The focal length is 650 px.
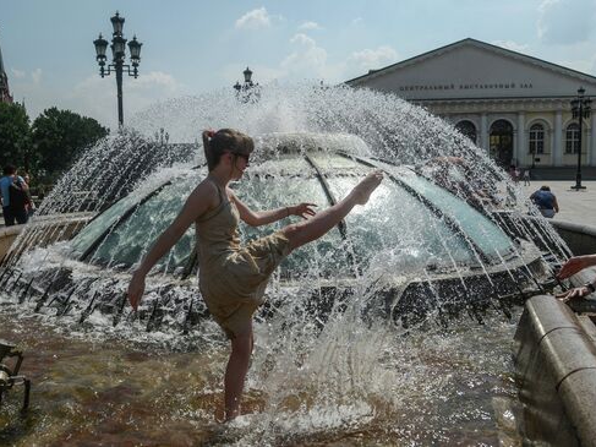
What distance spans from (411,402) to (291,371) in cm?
73

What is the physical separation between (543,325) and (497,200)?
8.06 metres

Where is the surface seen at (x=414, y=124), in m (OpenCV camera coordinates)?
(2.06, -1.76, 11.59)

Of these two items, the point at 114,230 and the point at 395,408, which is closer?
the point at 395,408

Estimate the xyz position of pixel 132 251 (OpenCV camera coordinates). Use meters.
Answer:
(-1.44, 0.24, 5.59)

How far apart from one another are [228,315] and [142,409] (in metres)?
0.83

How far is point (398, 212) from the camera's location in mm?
5830

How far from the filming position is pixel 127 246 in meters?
5.70

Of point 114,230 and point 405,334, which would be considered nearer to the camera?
point 405,334

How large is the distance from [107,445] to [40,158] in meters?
56.2

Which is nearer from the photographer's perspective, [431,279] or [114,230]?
[431,279]

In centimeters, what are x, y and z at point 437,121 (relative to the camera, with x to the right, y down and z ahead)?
(222, -162, 1041)

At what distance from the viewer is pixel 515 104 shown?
198 ft

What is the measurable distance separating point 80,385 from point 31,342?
105cm

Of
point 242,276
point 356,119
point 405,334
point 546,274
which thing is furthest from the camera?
point 356,119

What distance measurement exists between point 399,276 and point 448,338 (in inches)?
24.4

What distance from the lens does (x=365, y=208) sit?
5796 mm

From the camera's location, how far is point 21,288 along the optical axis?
589cm

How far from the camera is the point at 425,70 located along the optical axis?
6356cm

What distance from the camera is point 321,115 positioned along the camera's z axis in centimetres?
964

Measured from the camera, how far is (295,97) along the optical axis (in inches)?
323

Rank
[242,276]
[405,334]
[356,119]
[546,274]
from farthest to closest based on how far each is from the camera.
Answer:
[356,119] → [546,274] → [405,334] → [242,276]

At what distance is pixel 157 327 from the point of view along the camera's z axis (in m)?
4.57
